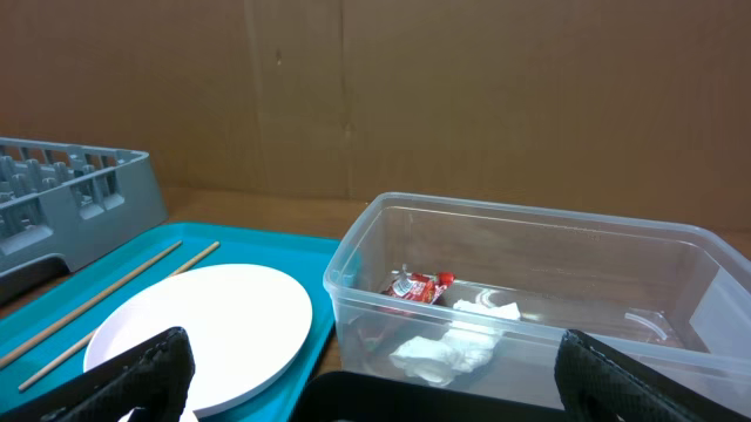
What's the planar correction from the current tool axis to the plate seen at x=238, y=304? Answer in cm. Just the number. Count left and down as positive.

(13.6, 17.5)

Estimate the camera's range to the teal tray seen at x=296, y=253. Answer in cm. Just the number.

48.5

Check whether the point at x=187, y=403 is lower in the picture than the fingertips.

Yes

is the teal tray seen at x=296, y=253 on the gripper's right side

No

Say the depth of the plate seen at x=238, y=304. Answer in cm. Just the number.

38.2

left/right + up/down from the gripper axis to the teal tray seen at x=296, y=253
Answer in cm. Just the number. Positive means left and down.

(9.9, 18.1)

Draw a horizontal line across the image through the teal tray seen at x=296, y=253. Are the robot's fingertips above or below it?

Below

